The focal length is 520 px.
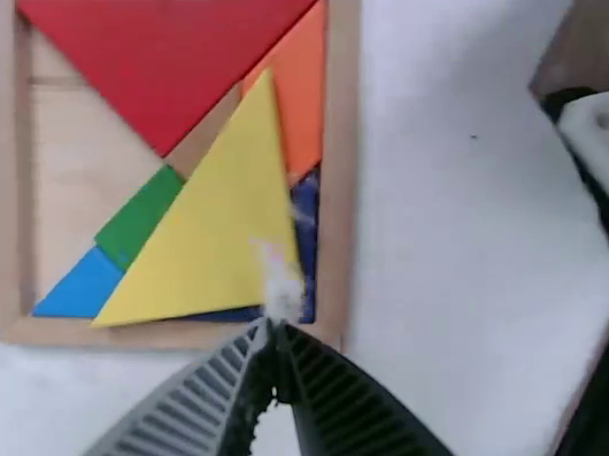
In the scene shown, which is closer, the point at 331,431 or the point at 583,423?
the point at 331,431

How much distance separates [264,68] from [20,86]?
0.264 feet

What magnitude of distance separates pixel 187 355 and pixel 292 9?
118 mm

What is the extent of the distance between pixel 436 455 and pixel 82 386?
5.71 inches

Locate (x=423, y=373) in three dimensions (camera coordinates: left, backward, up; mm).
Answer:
(-39, -172, -48)

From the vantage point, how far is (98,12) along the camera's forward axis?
0.157 metres

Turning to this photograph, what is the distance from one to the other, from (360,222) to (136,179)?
7.3cm

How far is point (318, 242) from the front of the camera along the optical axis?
0.540 feet

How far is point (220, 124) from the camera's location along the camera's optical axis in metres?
0.159

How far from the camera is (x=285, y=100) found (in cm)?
15.6

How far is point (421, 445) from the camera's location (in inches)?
3.54

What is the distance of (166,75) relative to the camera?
0.158 meters

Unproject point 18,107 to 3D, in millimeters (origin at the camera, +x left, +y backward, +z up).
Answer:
(92, -167, 39)

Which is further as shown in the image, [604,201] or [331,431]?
[604,201]

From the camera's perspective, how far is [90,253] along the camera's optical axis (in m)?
0.172

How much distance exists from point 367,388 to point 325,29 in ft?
0.337

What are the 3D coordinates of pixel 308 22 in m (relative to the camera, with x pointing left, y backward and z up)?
(-0.001, -0.152, 0.059)

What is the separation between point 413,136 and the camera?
0.527ft

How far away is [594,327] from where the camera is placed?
166mm

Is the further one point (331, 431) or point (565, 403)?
point (565, 403)
